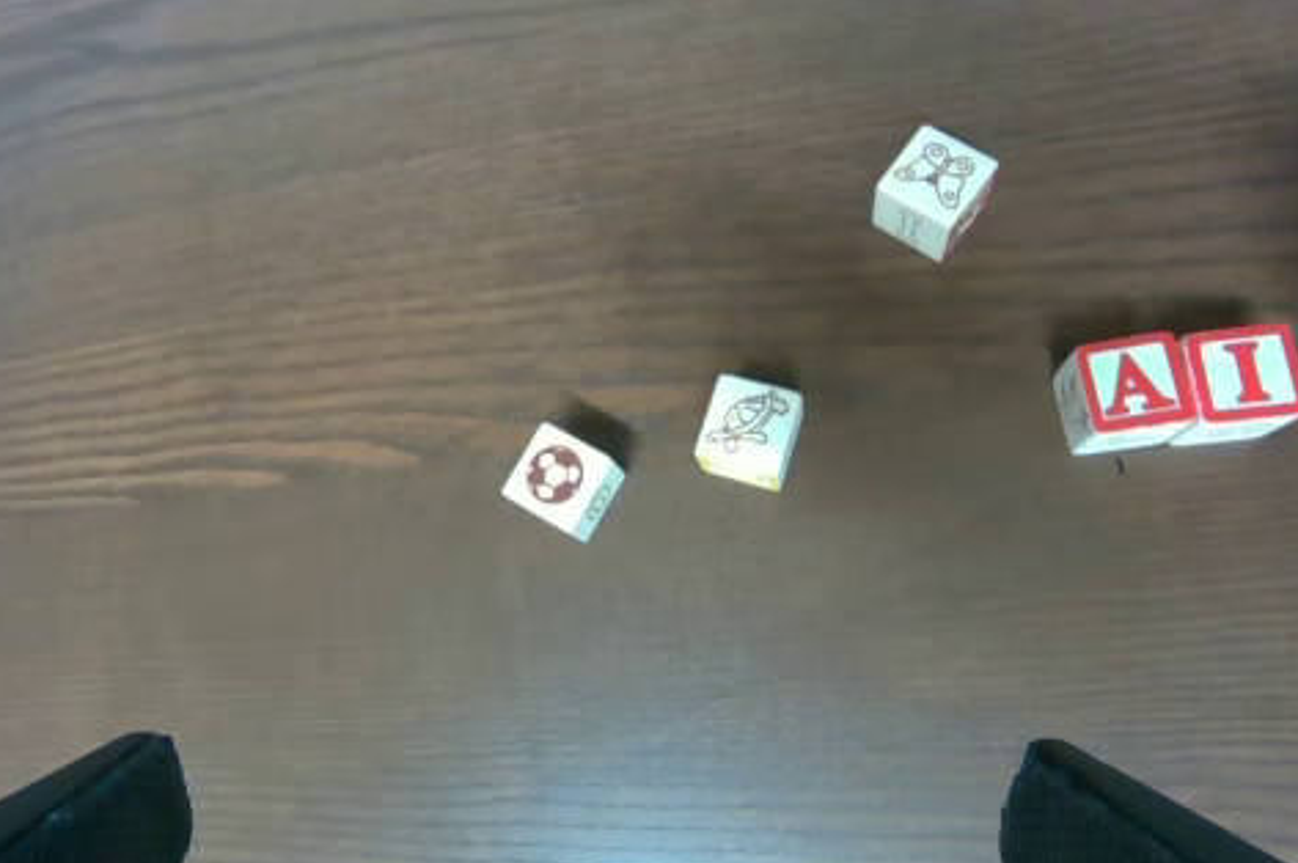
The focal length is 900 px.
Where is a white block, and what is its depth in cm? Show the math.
Position in the image: (565, 482)
Edge pixels: (523, 457), (608, 507)
Size in the image = √((608 − 523)² + (507 − 457)²) = 99 px
Physical size ≈ 3.6 cm
Depth = focal length × physical size / size in the image = 900 × 3.6 / 99 = 32.7 cm
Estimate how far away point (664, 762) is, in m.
0.316
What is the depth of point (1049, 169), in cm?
32.9
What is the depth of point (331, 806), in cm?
34.3
